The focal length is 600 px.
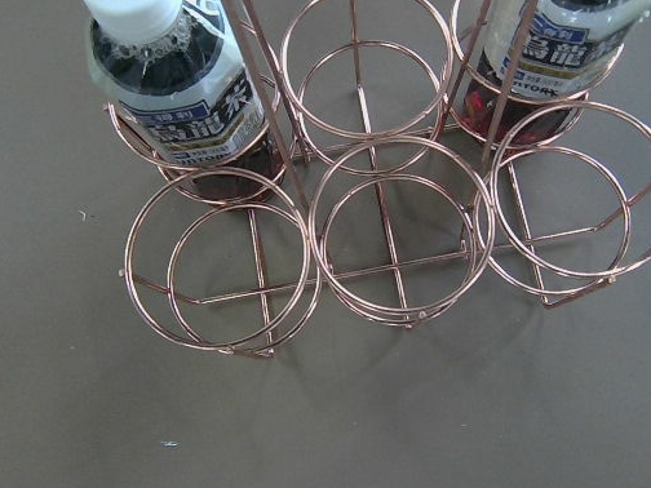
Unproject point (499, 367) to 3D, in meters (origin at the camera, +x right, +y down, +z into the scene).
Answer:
(0.108, 0.077, 0.369)

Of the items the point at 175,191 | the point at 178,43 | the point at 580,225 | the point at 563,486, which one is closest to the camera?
the point at 178,43

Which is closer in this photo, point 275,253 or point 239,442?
point 239,442

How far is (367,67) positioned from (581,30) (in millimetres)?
210

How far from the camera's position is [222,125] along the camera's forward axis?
0.26 meters

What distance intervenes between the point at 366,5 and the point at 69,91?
221 mm

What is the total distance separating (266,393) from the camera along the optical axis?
379 millimetres

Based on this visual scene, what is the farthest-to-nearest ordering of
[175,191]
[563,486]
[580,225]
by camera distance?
[175,191], [580,225], [563,486]

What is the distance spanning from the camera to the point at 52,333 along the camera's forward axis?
400mm

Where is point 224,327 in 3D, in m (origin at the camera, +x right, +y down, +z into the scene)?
(-0.065, 0.054, 0.391)

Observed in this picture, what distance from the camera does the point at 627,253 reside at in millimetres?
379

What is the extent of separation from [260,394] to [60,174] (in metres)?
0.21

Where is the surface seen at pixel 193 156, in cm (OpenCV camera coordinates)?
(-6.2, -4.1, 28.7)

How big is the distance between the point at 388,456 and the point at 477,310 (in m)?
0.11

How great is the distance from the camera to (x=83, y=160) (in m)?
0.43

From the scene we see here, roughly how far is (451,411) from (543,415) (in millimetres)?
56

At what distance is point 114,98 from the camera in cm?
24.0

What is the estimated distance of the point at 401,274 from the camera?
0.39 m

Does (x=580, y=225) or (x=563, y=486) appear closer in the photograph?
(x=563, y=486)

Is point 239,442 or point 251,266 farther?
point 251,266

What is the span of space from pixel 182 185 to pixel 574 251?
0.25 m

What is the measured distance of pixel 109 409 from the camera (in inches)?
15.19

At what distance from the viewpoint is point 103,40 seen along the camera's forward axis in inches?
9.05
